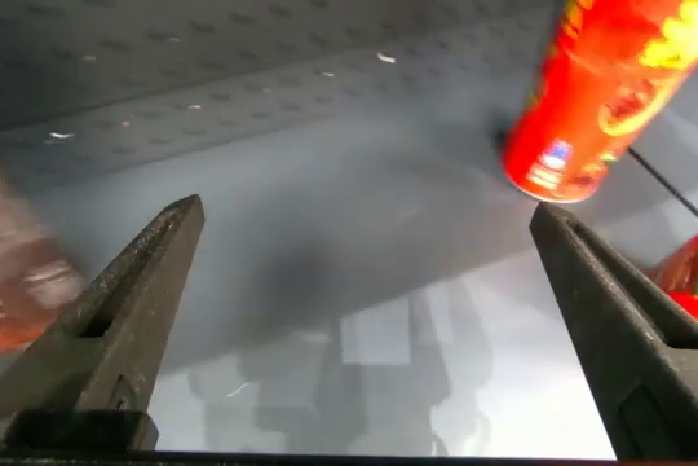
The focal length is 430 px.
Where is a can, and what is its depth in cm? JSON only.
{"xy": [631, 44], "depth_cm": 20.6}
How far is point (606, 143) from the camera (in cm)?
25.7
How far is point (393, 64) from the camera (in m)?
0.331
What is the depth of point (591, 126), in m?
0.250
